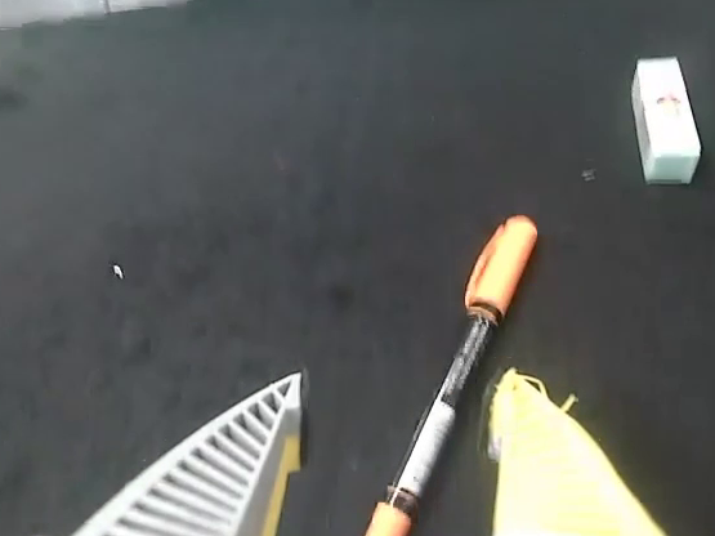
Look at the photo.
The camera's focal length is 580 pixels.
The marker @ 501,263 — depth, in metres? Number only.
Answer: 0.220
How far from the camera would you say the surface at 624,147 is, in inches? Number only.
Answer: 9.6
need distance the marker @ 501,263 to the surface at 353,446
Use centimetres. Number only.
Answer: 8.5
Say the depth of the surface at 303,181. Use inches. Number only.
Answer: 10.5
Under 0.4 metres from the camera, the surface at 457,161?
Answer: Yes
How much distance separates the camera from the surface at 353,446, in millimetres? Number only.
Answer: 193
